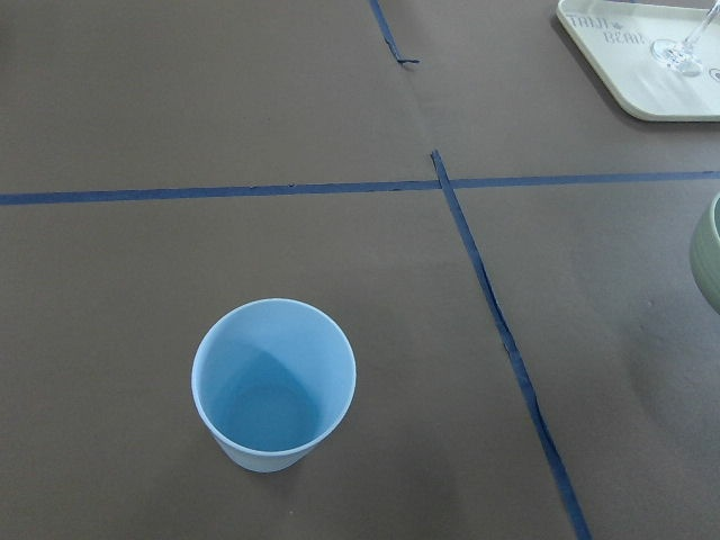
What depth does the camera see pixel (660,134) at? I need it in mm. Approx. 562 mm
Pixel (497,403) from pixel (77,520), distance? I need it in mm. Approx. 257 mm
Need the closer of pixel (315,192) and pixel (491,453) to the camera. Pixel (491,453)
Ranking pixel (77,520) and pixel (497,403) by distance from the camera, which comes out farther? Pixel (497,403)
For pixel (100,240) and pixel (398,205), which is farther from the camera? Pixel (398,205)
